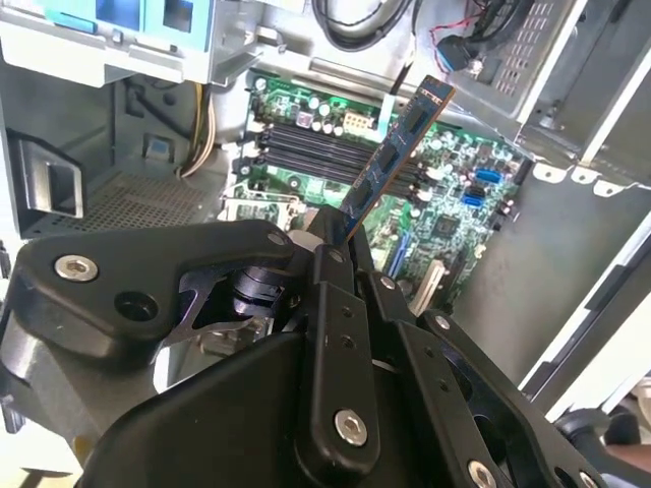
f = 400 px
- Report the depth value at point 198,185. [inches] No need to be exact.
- 13 inches
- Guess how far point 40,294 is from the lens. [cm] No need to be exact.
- 6 centimeters
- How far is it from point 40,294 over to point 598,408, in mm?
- 668 millimeters
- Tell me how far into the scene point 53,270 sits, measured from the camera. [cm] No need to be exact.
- 7 centimeters
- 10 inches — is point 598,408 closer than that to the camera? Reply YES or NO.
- NO
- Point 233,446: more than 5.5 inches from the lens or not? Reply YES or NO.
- NO
